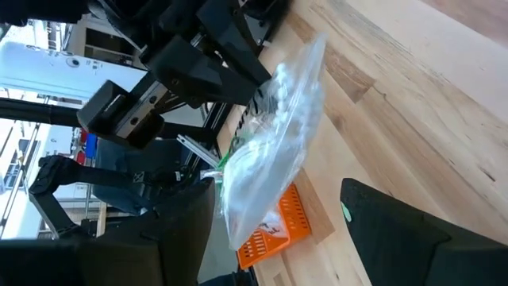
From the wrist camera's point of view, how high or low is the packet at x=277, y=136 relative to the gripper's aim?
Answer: up 23 mm
